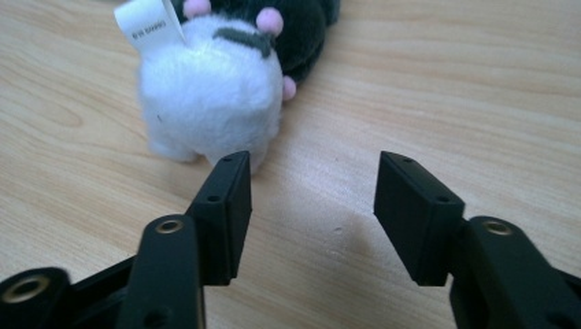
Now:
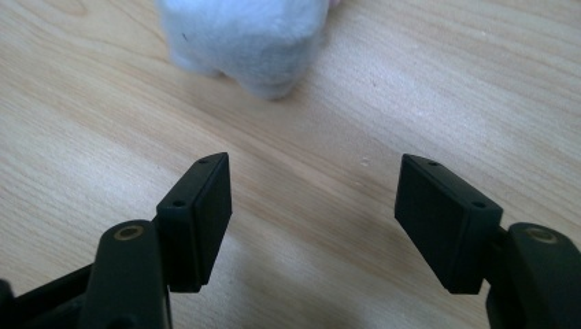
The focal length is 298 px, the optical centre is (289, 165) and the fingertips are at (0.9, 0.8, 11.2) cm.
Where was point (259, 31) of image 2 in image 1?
[220, 105]
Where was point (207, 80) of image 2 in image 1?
[183, 167]
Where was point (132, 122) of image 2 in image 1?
[107, 212]
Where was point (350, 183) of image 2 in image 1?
[324, 251]
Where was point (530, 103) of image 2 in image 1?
[479, 162]
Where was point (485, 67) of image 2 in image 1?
[431, 137]
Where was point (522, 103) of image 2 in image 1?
[472, 163]
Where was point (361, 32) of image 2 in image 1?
[318, 120]
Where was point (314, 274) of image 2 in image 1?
out of view
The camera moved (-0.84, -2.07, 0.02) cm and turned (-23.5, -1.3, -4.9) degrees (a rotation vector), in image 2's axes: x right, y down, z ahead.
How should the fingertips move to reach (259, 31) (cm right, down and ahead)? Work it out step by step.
In image 1: (220, 105)
Lens distortion: small
Without the rotation = (220, 105) rotated by (23.5, 1.3, 4.9) degrees = (227, -49)
Parallax in y = -49 - 31 = -80 px
Pixels from centre = -49 - 165 = -214 px
Depth = (focal length × move down - pixels from centre × move ahead) / parallax = (298 × (-2.07) - (-214) × 0.02) / (-80) = (-616.86 - (-4.28)) / (-80) = -612.58 / (-80) = 7.7 cm
Right of the camera = (x - centre x) × depth / focal length = (259 - 289) × 7.7 / 298 = -0.8 cm
Down from the camera = (y - centre y) × depth / focal length = (31 - 165) × 7.7 / 298 = -3.5 cm
Offset = (right, down, depth) - fingertips = (-0.8, -3.5, 7.7) - (0.9, 0.8, 11.2) = (-1.7, -4.3, -3.5) cm
Is that point where the fingertips would close? no
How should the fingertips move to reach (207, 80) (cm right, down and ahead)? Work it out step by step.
In image 1: (183, 167)
Lens distortion: small
Without the rotation = (183, 167) rotated by (23.5, 1.3, 4.9) degrees = (187, 28)
Parallax in y = 28 - 80 = -52 px
Pixels from centre = 28 - 165 = -137 px
Depth = (focal length × move down - pixels from centre × move ahead) / parallax = (298 × (-2.07) - (-137) × 0.02) / (-52) = (-616.86 - (-2.74)) / (-52) = -614.12 / (-52) = 11.8 cm
Right of the camera = (x - centre x) × depth / focal length = (207 - 289) × 11.8 / 298 = -3.2 cm
Down from the camera = (y - centre y) × depth / focal length = (80 - 165) × 11.8 / 298 = -3.4 cm
Offset = (right, down, depth) - fingertips = (-3.2, -3.4, 11.8) - (0.9, 0.8, 11.2) = (-4.1, -4.2, 0.6) cm
Is that point where the fingertips would close? no
